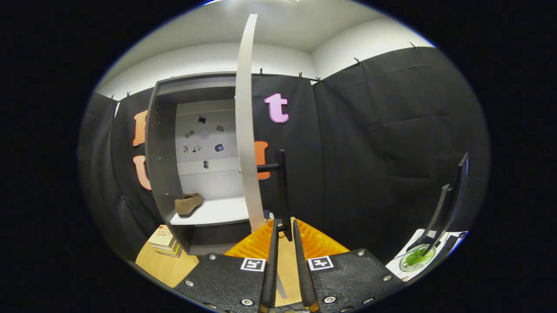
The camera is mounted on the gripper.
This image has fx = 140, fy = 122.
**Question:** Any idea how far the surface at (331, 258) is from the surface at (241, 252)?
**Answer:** roughly 6.2 centimetres

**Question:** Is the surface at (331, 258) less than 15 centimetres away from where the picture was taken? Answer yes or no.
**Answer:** yes

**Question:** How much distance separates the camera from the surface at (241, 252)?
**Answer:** roughly 8.0 centimetres

